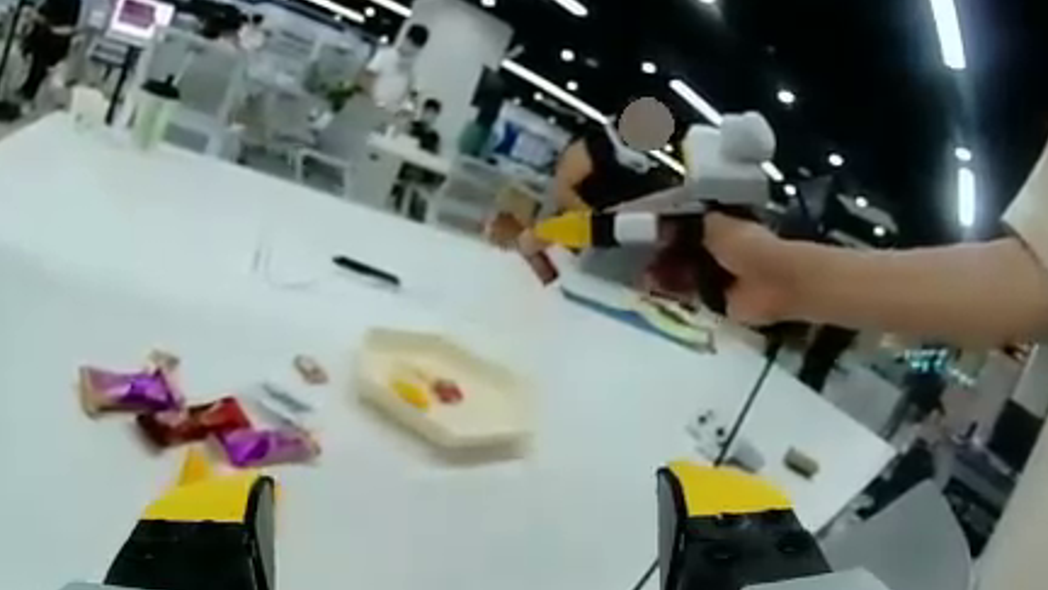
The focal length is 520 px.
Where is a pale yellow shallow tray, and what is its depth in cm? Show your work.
Pixel: (491, 418)
Edge pixels: (360, 351), (529, 436)
Span in the image = sqrt((529 - 360)^2 + (436 - 351)^2) = 189 px
Actual span: about 20.4 cm
Distance from the camera = focal length * actual span / span in the image = 520 * 20.4 / 189 = 56.1 cm
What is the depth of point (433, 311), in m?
0.805
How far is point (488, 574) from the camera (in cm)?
32.1
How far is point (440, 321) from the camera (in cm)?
77.4
